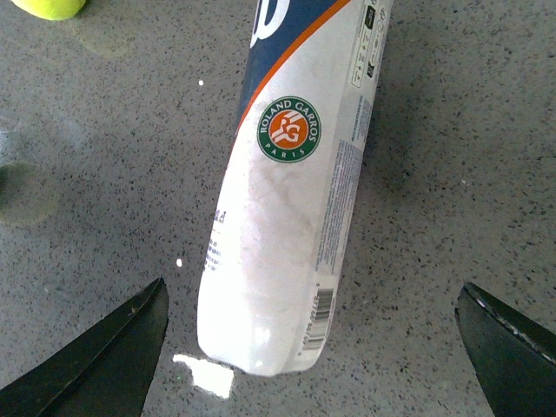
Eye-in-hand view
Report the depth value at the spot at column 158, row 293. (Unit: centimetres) The spot at column 158, row 293 sits about 9.3 centimetres away.
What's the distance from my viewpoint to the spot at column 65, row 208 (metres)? Roughly 0.298 metres from the viewpoint.
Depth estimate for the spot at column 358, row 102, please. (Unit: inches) Roughly 6.3 inches from the viewpoint.
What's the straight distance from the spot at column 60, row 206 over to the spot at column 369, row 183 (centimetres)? About 26.3 centimetres apart.
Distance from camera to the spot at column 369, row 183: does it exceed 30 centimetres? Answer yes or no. no
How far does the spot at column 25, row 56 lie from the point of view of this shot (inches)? It's 13.4 inches away.
